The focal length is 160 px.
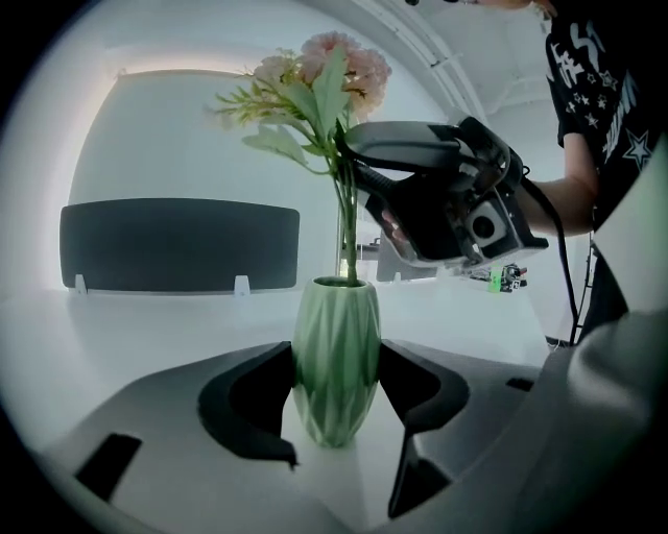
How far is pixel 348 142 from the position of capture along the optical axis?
8.0 centimetres

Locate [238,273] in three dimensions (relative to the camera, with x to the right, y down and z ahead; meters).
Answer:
(-0.254, 0.018, 0.383)

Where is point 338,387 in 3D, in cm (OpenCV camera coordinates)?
(0.2, 6.0, 6.7)

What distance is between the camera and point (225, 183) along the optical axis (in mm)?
460

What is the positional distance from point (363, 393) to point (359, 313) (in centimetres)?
4.7

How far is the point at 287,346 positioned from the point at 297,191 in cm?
65.3

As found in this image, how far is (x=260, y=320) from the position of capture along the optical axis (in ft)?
0.884

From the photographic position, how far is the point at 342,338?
0.227 feet

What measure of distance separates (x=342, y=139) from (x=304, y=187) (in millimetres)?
616

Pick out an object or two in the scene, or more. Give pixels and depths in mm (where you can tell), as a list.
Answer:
- blooms (366, 75)
- ribbed green vase (334, 392): 67 mm

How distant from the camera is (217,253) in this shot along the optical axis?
0.349 m

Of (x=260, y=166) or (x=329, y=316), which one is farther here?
(x=260, y=166)

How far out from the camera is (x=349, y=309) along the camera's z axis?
0.071 metres

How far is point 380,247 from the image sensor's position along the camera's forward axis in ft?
2.045

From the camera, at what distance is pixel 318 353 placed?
0.229 feet

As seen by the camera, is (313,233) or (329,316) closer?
(329,316)

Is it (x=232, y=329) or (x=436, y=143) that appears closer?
(x=436, y=143)

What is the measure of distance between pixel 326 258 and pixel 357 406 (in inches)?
26.07
